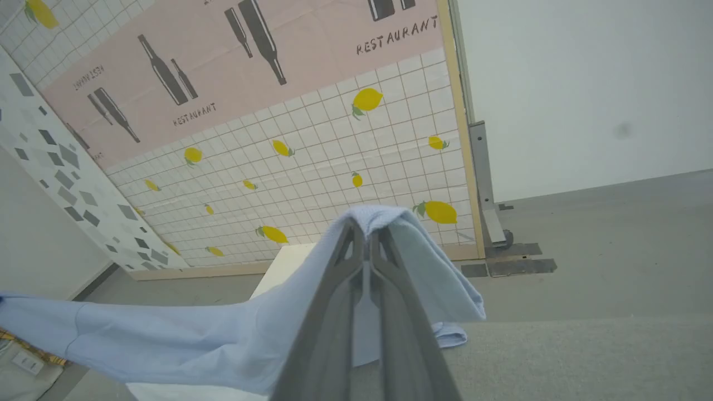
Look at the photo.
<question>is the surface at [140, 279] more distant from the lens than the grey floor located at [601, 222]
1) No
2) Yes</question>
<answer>2)</answer>
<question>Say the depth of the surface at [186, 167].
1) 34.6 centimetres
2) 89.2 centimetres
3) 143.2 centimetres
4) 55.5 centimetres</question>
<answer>2)</answer>
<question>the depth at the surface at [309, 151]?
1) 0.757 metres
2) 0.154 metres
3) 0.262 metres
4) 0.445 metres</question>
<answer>1)</answer>
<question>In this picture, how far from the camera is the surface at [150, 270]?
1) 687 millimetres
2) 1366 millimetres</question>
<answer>2)</answer>
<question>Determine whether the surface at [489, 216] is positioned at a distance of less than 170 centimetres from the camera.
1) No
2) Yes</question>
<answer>2)</answer>
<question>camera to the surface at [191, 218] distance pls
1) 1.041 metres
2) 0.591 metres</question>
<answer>1)</answer>
